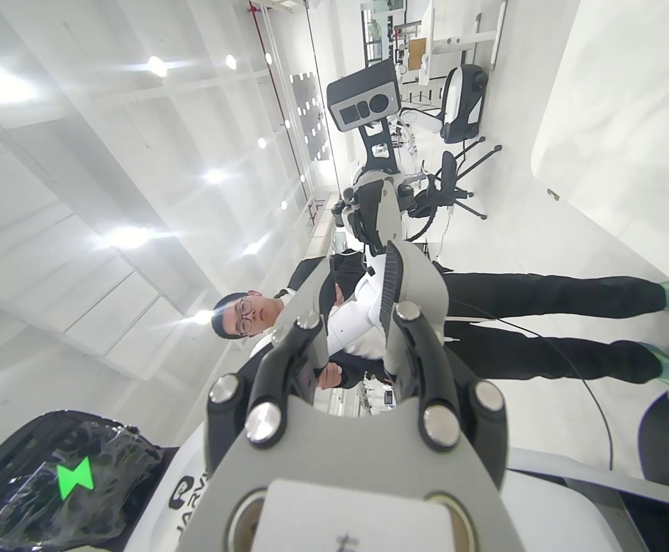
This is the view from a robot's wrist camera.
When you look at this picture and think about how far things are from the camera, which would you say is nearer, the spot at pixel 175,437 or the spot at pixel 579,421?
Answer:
Looking at the spot at pixel 175,437 and the spot at pixel 579,421, the camera sits closer to the spot at pixel 579,421.
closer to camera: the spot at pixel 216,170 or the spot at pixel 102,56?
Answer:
When the spot at pixel 216,170 and the spot at pixel 102,56 are compared by distance to the camera, the closer is the spot at pixel 102,56.
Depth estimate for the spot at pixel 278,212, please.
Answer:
The depth of the spot at pixel 278,212 is 5.67 meters.
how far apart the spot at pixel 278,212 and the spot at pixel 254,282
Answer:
The distance of the spot at pixel 278,212 from the spot at pixel 254,282 is about 1.77 meters.
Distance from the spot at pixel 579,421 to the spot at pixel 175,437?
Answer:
The spot at pixel 175,437 and the spot at pixel 579,421 sit about 4.94 meters from each other.
